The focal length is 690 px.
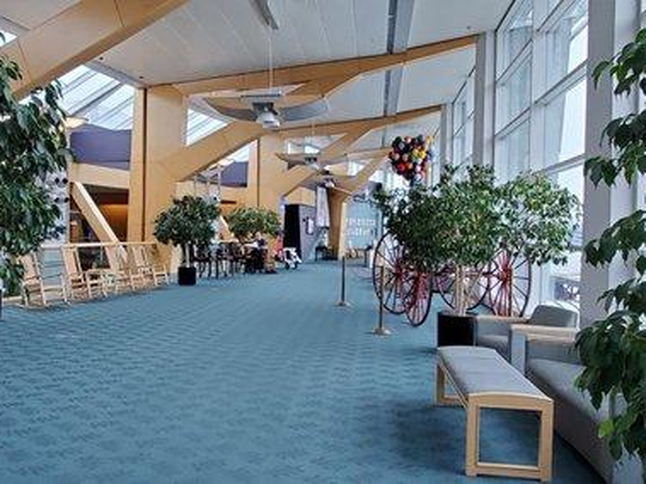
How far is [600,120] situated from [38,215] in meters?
4.07

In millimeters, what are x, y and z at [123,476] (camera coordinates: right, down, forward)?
(-933, 1098, 3180)

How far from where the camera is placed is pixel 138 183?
48.7 ft

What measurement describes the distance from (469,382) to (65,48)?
265 inches

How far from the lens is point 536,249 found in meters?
6.34

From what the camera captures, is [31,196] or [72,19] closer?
[31,196]

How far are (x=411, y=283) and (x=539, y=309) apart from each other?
3610mm

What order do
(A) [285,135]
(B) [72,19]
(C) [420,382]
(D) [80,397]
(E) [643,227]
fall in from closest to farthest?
1. (E) [643,227]
2. (D) [80,397]
3. (C) [420,382]
4. (B) [72,19]
5. (A) [285,135]

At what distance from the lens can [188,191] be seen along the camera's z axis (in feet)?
54.1

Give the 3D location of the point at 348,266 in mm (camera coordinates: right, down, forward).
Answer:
(805, 800, 22670)

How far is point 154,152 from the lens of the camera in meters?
14.8

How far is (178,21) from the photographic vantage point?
10267 mm

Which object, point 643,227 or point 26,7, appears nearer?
point 643,227

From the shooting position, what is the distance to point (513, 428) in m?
4.32

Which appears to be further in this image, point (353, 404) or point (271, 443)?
point (353, 404)

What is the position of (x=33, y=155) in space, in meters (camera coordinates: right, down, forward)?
(-1.09, -0.33, 2.54)

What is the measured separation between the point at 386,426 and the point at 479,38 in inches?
345

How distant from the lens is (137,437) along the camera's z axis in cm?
376

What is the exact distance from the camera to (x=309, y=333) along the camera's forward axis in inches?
309

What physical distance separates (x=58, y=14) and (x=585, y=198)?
6.76 m

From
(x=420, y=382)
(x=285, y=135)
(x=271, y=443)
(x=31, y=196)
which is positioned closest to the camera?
(x=31, y=196)

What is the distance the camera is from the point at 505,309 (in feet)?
28.7

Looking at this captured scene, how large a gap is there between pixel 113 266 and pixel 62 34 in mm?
5356
